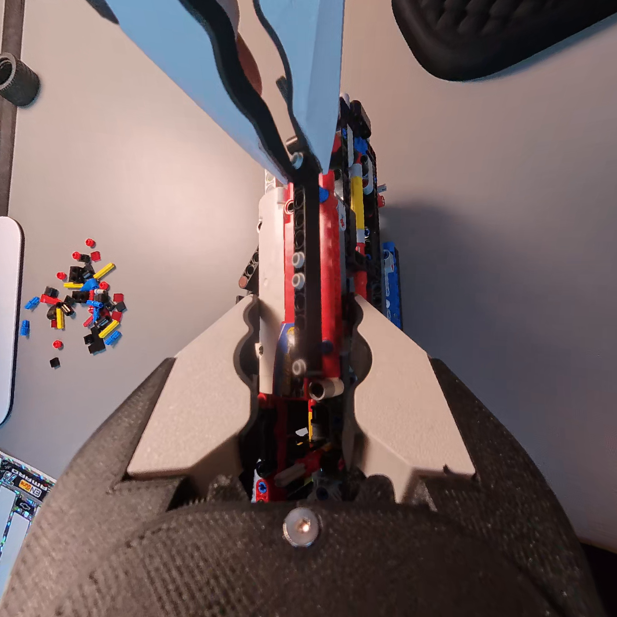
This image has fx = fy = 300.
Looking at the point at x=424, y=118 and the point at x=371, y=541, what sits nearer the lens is the point at x=371, y=541.
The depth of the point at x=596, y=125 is 0.214 meters.
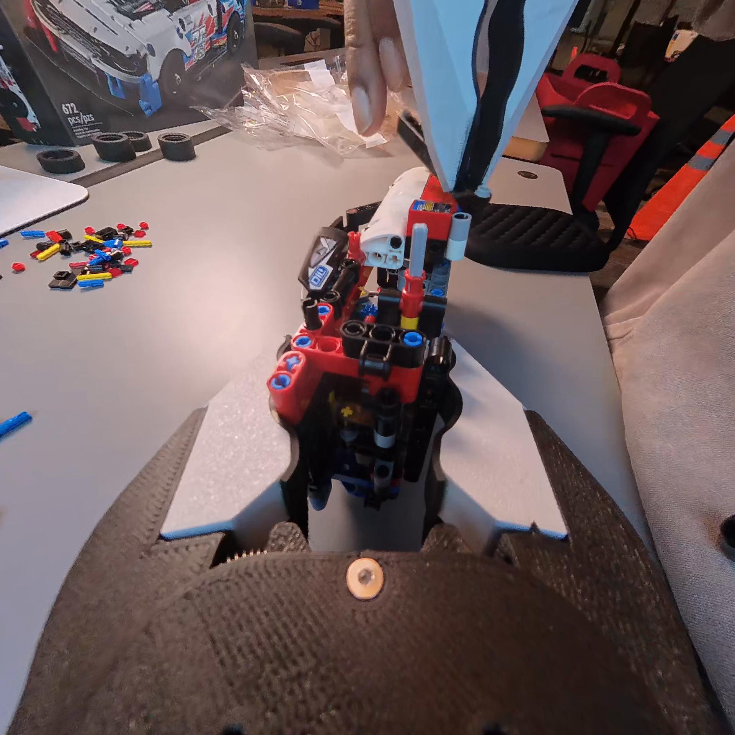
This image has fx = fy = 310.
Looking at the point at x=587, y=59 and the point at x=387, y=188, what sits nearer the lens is the point at x=387, y=188.
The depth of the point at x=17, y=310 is 0.230 meters.
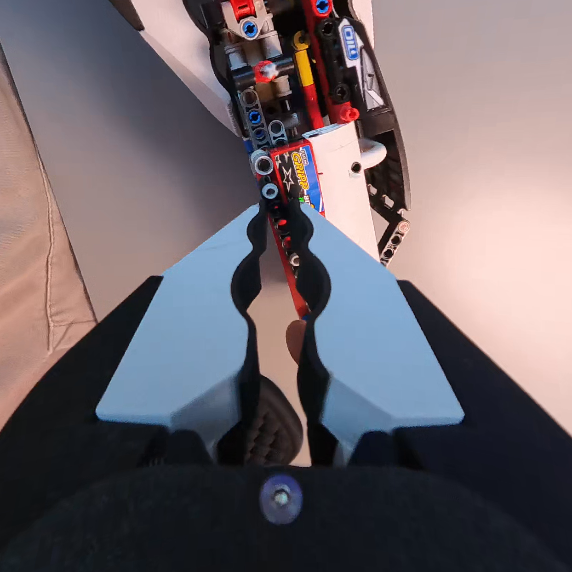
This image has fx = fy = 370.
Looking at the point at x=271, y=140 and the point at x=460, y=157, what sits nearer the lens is the point at x=271, y=140.
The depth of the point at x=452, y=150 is 0.250 meters.
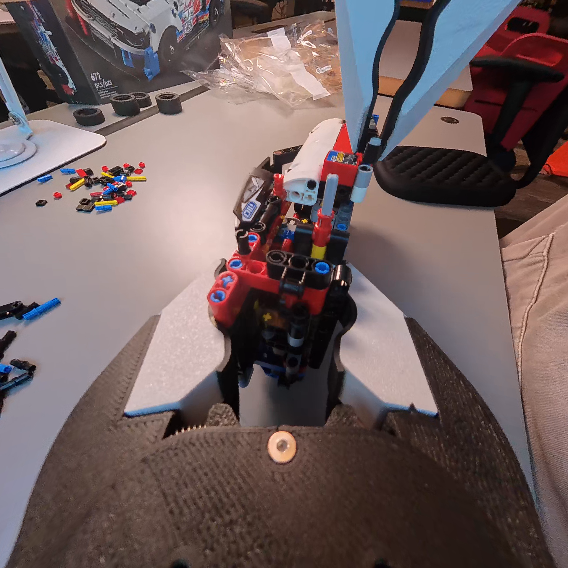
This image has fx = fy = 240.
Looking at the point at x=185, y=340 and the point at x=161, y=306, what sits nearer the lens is the point at x=185, y=340.
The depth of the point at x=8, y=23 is 0.991 meters.
